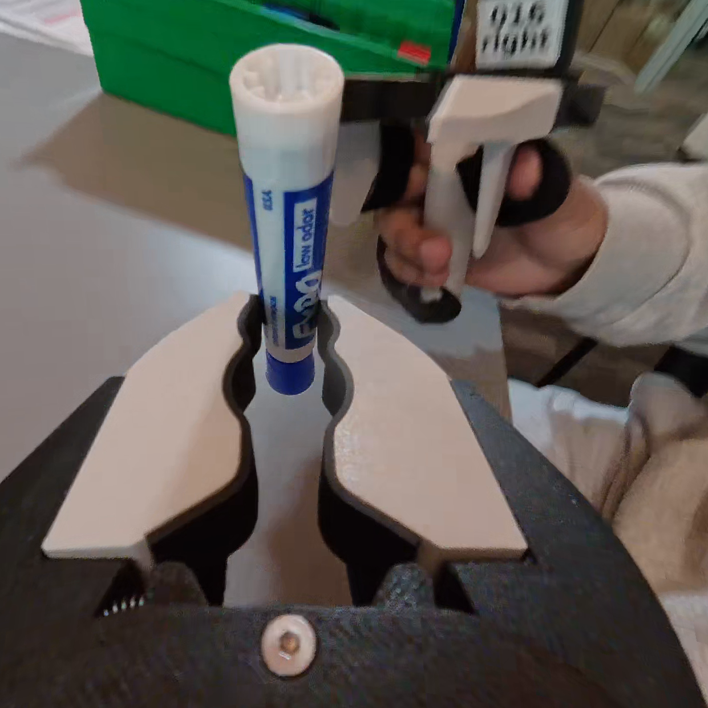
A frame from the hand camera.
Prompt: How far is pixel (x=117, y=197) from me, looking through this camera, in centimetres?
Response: 29.3

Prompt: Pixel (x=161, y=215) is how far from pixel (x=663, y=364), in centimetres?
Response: 46.7

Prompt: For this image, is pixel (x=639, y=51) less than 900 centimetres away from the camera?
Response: Yes

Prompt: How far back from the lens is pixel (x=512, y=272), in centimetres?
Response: 27.1

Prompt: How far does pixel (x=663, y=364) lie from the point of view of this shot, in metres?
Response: 0.476

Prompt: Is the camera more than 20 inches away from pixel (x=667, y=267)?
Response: No

